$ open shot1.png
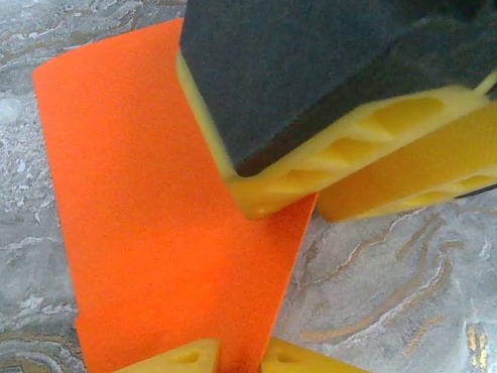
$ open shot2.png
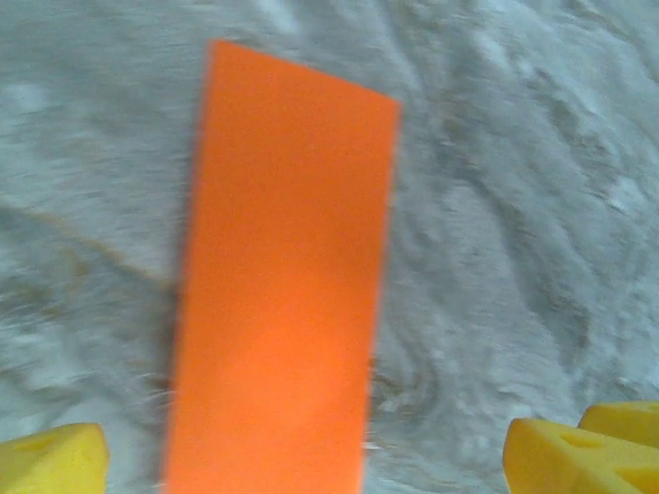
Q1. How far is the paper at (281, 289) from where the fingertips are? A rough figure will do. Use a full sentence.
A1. Measured at the fingertips, my distance to the paper at (281, 289) is 11 cm.

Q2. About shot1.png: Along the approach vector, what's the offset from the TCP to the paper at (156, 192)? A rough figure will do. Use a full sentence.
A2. In the gripper's forward direction, the gap from the tips to the paper at (156, 192) measures 5 cm.

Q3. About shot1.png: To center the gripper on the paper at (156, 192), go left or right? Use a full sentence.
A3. To center on the paper at (156, 192), the arm must translate left.

